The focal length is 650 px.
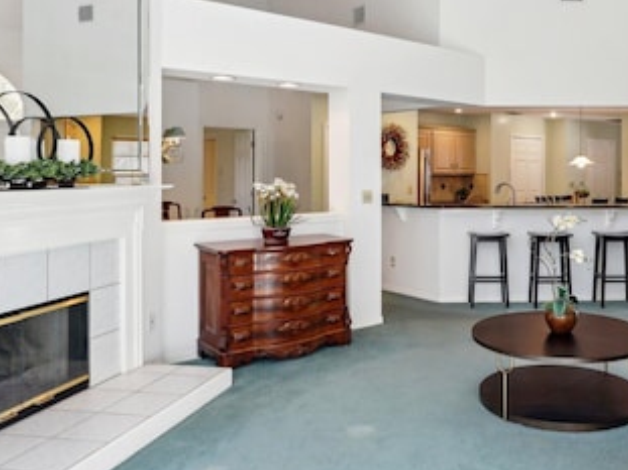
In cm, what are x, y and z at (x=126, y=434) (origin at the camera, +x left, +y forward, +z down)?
(85, 346, 93)

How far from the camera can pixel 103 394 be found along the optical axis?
408cm

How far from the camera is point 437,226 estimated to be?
6.60 meters

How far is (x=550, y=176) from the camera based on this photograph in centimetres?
756

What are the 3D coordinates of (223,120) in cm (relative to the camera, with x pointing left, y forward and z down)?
(112, 867, -149)

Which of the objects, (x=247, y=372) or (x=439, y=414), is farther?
(x=247, y=372)

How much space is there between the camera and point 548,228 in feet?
21.0

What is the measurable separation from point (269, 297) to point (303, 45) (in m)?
1.99

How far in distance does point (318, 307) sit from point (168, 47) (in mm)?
2149

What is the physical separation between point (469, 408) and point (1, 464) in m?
2.25

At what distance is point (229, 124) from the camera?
872 cm

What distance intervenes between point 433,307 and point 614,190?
2810mm

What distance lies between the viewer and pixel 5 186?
144 inches

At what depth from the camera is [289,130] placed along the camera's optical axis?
29.4 ft

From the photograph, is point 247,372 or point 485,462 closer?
point 485,462

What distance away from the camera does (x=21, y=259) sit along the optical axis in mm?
3724

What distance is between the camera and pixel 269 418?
3.82 metres

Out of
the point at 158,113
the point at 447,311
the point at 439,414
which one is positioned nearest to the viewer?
the point at 439,414

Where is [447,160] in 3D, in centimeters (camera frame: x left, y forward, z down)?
(-159, 761, -89)

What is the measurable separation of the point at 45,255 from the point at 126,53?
141 cm

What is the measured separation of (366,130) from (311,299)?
5.21 ft

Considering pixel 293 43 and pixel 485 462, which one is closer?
pixel 485 462

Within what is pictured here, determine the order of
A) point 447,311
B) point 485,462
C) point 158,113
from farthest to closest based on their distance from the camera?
point 447,311
point 158,113
point 485,462
